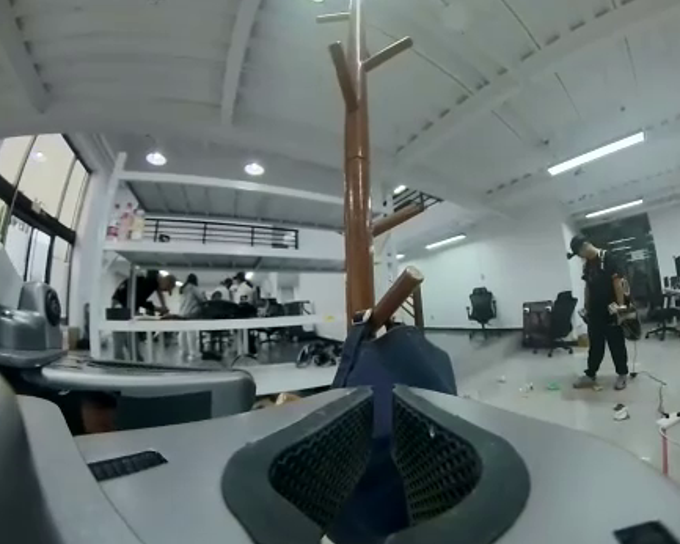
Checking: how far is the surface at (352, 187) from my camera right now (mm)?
251 millimeters from the camera.

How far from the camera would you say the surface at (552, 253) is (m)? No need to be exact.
Maybe 3.10 meters.

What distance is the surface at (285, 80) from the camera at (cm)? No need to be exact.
161 centimeters.

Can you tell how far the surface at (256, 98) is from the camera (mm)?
About 1755 millimeters.

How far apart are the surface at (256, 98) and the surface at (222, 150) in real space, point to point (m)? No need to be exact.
I get 0.65 meters.

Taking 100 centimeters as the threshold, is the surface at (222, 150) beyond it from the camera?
yes

